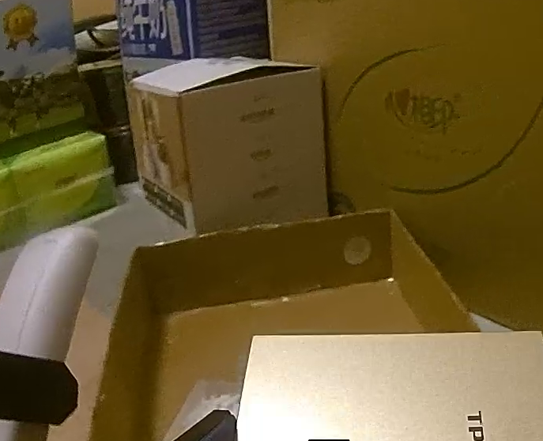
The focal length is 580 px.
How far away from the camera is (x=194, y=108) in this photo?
0.45 metres

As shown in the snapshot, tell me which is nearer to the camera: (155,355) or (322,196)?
(155,355)

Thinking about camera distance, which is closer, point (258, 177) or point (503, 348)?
point (503, 348)

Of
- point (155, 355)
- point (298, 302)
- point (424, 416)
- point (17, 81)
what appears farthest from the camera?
point (17, 81)

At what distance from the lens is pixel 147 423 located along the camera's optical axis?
36.4 cm

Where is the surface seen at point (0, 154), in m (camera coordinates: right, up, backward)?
(-0.359, 0.091, -0.716)

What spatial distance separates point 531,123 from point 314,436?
11.41 inches

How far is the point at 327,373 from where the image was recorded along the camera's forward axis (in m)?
0.14

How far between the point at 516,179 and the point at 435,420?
0.28 metres

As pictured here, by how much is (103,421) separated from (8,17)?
580 millimetres

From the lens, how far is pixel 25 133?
2.392ft

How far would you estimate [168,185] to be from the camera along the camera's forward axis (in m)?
0.50

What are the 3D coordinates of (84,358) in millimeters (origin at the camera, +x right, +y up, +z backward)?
(-155, -106, -453)

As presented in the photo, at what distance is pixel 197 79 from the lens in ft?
1.54

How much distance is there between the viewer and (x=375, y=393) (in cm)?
13.5

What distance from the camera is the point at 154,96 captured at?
1.554ft

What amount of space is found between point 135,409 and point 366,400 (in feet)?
0.84

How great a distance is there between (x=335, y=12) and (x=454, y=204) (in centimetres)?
18.9

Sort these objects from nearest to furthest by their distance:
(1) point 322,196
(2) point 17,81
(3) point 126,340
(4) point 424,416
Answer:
(4) point 424,416, (3) point 126,340, (1) point 322,196, (2) point 17,81

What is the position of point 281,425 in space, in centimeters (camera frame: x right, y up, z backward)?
(0.1, -4.7, -13.2)

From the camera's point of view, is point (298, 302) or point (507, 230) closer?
point (507, 230)

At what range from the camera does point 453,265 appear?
0.44 metres

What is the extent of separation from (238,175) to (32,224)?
35.1 cm
